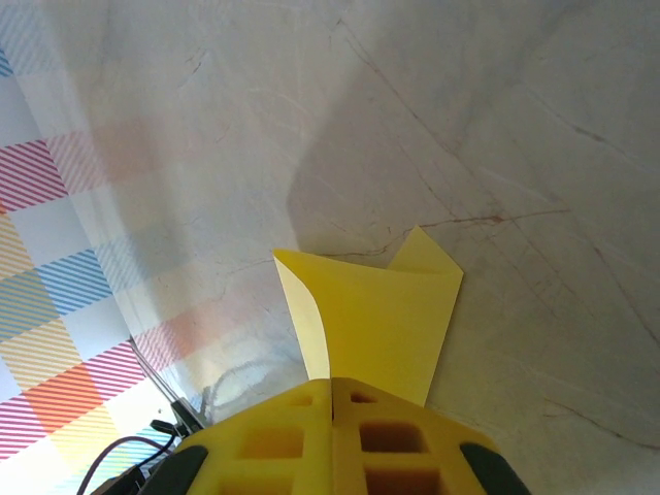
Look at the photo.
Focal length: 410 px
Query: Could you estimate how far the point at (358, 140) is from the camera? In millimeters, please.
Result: 106mm
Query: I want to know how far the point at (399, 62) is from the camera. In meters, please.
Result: 0.088m
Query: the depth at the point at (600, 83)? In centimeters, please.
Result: 6.2cm
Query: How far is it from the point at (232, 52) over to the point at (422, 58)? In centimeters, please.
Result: 7.5cm
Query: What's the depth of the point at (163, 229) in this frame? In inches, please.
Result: 10.7in
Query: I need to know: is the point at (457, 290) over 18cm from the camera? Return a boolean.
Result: false
